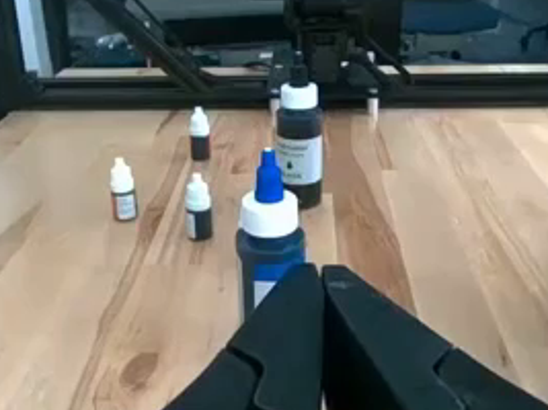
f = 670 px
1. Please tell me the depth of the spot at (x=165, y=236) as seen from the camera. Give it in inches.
It's roughly 19.3 inches from the lens.
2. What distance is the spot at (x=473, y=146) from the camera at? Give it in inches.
Somewhere near 25.1 inches.
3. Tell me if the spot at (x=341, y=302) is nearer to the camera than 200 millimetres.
yes
